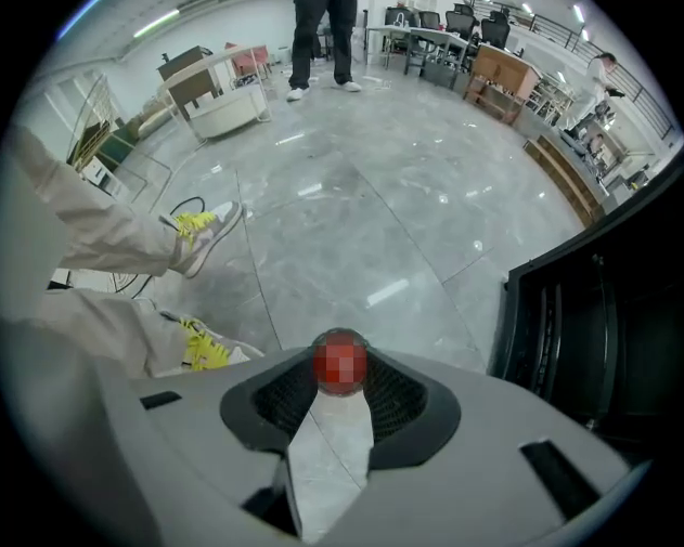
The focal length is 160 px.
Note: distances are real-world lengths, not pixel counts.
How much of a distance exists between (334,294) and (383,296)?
107 mm

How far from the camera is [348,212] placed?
16.61 inches

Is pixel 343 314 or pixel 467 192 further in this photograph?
pixel 467 192

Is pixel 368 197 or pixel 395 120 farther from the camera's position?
pixel 395 120

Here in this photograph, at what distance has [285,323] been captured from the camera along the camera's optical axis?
33.4 centimetres

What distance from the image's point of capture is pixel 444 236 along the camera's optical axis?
1.300ft

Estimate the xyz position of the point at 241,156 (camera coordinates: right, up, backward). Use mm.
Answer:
(-438, 503, -542)

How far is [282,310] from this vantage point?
343 mm

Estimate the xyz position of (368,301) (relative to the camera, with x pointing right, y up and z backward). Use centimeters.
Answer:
(5.6, -6.1, -34.6)

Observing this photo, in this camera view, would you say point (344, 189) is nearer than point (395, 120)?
Yes

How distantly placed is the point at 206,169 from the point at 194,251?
51.4 centimetres

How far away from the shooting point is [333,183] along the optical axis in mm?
460

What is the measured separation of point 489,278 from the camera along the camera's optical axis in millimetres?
356

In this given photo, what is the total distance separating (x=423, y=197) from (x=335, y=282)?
37.3 centimetres

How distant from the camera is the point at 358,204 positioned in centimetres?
43.1

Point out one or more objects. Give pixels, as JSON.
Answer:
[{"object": "red-capped soda bottle", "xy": [339, 361]}]

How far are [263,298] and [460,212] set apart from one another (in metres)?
0.606

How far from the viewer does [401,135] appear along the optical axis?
1.869 ft
